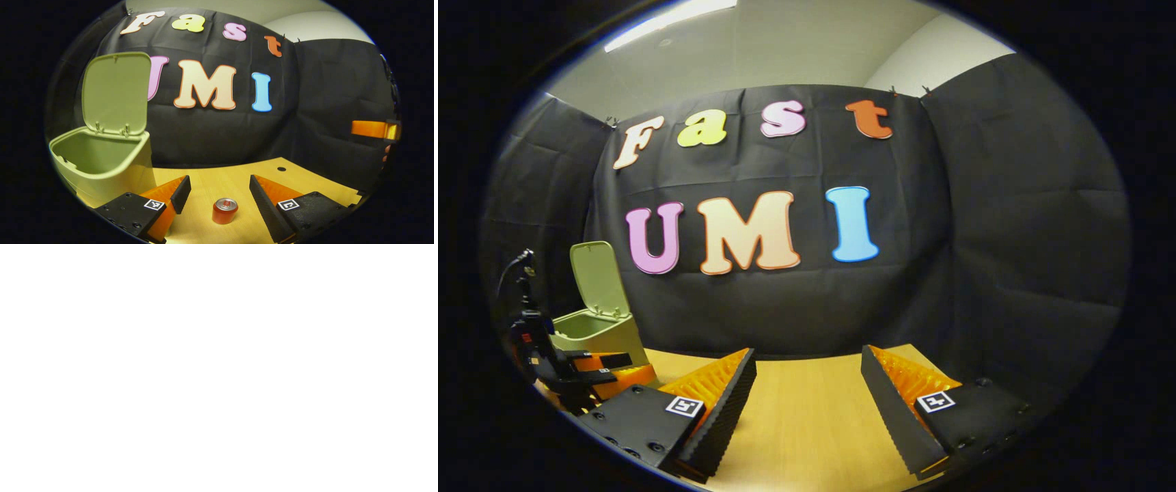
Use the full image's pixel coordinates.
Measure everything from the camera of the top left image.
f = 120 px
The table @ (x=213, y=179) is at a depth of 45.7 cm.
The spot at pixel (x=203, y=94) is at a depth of 60.5 cm.
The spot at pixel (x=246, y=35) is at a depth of 63.4 cm.
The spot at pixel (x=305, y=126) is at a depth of 72.3 cm.
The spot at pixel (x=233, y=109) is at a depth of 66.1 cm.
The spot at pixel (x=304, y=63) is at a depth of 69.4 cm.
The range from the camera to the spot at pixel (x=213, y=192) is 36.7 cm.
